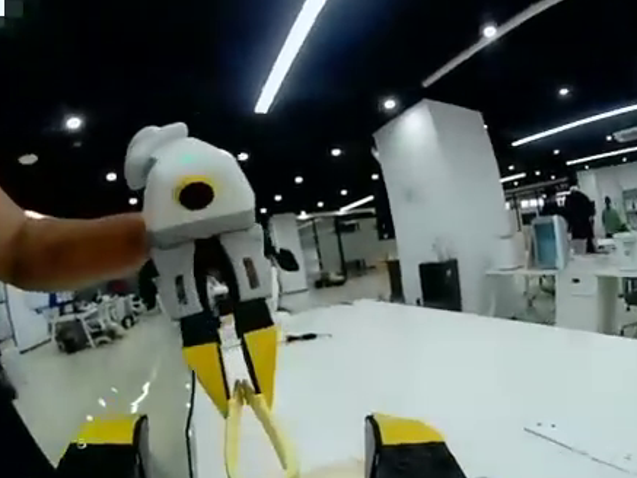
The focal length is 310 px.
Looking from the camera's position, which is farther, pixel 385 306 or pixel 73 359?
pixel 73 359

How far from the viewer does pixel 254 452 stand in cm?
48.6

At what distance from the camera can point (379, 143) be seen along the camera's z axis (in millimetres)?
3744

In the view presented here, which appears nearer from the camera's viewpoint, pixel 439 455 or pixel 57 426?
pixel 439 455

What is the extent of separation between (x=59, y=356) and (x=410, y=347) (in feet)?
19.008

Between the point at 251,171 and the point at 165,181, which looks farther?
the point at 251,171

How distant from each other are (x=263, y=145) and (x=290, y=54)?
2130 millimetres

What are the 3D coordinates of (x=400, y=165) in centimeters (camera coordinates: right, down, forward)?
(97.2, -87.0, 347.4)

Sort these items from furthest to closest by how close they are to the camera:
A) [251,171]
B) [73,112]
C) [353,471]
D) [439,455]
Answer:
[251,171] > [73,112] > [353,471] > [439,455]

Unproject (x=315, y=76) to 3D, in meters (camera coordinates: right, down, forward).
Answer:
(0.041, -1.619, 2.774)

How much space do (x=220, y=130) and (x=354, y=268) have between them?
11.308 ft

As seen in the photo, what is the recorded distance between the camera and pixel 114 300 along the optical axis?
17.586 ft

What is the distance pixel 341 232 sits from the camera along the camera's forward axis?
5749 millimetres

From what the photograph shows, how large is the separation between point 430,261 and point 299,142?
2.321 metres

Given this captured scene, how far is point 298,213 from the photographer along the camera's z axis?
571.1cm

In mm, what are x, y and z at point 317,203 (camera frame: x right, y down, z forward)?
(-17, -667, 5759)

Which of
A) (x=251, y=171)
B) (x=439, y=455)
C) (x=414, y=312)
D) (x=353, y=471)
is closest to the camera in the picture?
(x=439, y=455)

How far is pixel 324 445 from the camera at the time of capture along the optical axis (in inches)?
19.73

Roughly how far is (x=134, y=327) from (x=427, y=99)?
7121 millimetres

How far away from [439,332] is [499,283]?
215.0 centimetres

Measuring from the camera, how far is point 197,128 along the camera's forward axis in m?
3.240

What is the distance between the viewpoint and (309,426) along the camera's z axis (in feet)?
1.902

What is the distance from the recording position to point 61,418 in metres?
1.720
